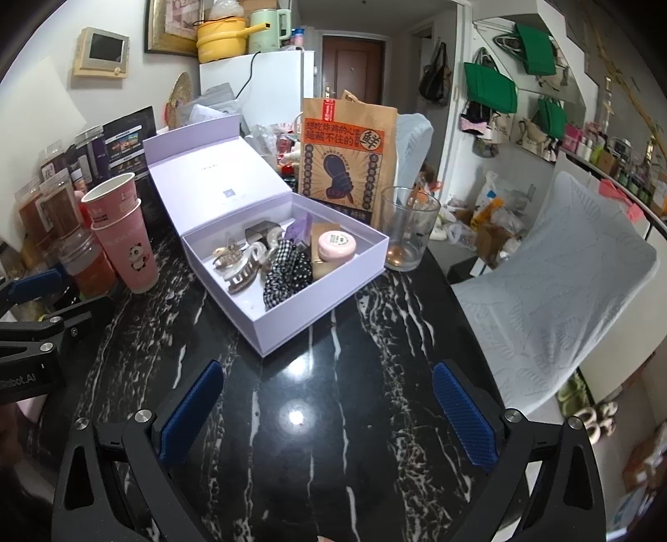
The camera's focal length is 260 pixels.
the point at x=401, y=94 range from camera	101.9 inches.
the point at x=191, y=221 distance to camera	14.2 inches.
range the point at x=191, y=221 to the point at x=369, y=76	157.7 inches.
